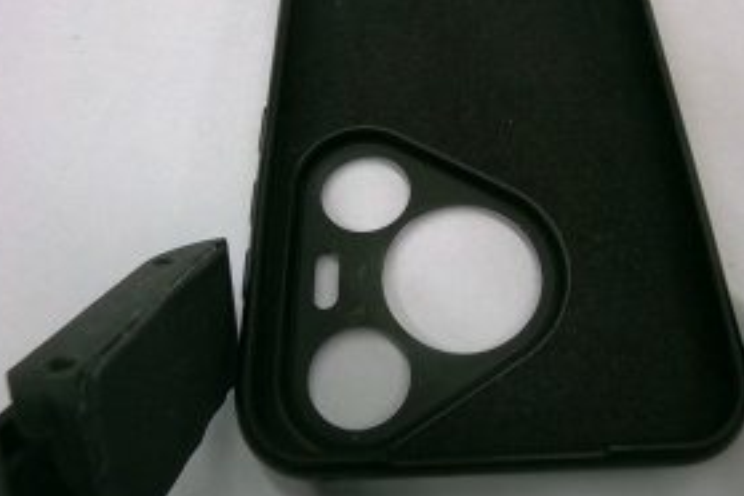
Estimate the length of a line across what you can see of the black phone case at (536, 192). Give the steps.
Actual size ≈ 8.5 cm
Edges: (257, 192), (697, 192)
Size in pixels = 697 - 257 = 440 px
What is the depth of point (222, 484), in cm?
9.3
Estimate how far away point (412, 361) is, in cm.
10.1
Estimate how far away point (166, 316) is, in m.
0.069
